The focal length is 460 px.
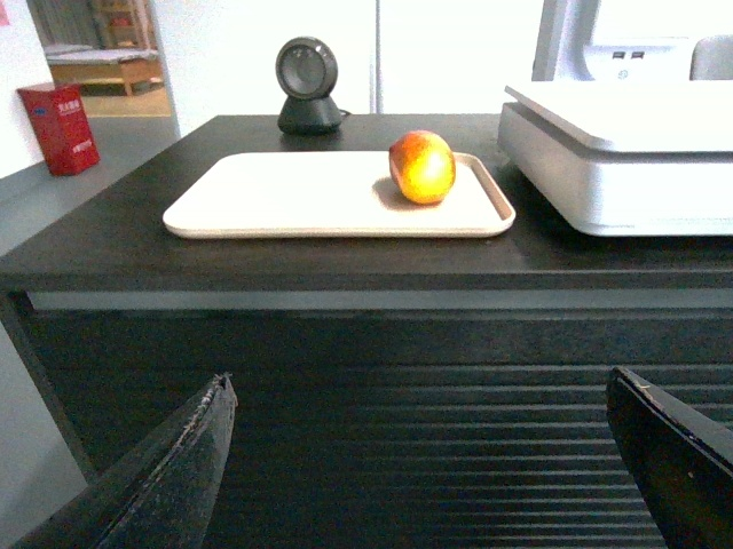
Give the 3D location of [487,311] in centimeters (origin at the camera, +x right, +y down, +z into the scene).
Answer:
(8.4, 2.1, 35.3)

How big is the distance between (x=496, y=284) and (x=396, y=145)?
0.196 meters

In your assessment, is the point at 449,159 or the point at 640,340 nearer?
the point at 640,340

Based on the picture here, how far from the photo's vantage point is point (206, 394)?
89mm

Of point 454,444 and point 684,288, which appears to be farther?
point 454,444

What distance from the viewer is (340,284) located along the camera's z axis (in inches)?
13.39

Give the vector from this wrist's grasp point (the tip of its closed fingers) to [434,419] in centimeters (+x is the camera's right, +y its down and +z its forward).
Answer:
(4.0, 9.4, 29.7)

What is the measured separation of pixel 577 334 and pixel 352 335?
175 mm

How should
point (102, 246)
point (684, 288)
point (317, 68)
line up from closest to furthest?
point (684, 288) < point (102, 246) < point (317, 68)

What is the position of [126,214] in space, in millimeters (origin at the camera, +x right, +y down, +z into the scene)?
(-242, -67, 442)

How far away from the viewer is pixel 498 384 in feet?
1.246

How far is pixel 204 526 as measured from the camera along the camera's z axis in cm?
8.8

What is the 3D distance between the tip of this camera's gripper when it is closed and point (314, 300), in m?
0.259

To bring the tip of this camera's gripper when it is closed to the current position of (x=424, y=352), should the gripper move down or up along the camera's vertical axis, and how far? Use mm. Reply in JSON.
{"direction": "down", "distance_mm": 32}

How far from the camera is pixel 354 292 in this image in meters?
0.348

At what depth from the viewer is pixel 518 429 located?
0.403 m

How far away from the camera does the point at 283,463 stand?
419 mm

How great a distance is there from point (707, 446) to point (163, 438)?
89mm

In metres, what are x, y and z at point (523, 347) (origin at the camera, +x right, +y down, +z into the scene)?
(0.115, 0.050, 0.363)

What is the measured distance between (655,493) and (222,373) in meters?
0.343

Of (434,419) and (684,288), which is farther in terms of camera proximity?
(434,419)

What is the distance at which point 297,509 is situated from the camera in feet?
1.475

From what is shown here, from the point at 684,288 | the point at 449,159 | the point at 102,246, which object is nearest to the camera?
the point at 684,288

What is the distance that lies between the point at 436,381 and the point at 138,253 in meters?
0.264

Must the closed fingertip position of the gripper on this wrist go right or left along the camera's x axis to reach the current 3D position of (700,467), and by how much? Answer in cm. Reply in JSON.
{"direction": "right", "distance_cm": 4.4}

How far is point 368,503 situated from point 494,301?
0.807 feet

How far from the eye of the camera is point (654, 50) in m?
0.585
